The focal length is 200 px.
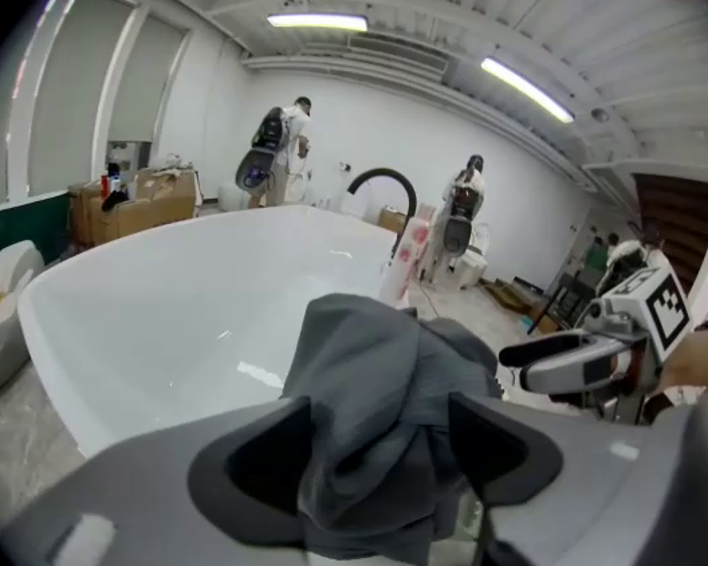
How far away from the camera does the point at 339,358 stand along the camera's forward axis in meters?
0.122

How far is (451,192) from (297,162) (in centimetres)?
218.3

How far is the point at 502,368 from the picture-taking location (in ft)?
3.653

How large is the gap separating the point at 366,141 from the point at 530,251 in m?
3.260

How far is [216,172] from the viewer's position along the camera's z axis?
9.092ft

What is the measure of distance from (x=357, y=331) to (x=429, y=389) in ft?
0.200

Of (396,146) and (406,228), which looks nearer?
(406,228)

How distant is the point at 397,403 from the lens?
9.7 centimetres

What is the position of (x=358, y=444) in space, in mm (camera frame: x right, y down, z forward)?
(0, 80, 82)

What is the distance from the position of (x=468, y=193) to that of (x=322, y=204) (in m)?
2.112

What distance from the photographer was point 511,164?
2340mm

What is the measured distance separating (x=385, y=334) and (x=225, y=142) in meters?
4.018

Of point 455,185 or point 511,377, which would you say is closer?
point 511,377

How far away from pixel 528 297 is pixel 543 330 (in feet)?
3.076

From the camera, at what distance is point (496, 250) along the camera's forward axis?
9.421ft

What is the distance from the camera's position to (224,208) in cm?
271.8

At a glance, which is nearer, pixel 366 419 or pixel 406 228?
pixel 366 419

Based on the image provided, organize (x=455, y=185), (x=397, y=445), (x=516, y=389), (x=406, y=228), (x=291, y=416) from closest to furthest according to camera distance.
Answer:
(x=291, y=416)
(x=397, y=445)
(x=406, y=228)
(x=516, y=389)
(x=455, y=185)

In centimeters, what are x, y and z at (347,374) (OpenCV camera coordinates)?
(-0.4, 5.2, 10.9)

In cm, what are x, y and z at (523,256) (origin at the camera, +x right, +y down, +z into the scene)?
(293.9, -52.5, 280.9)

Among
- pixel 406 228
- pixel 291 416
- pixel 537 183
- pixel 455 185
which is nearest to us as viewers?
pixel 291 416

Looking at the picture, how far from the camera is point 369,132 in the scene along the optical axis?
259.4cm

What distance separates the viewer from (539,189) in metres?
2.360
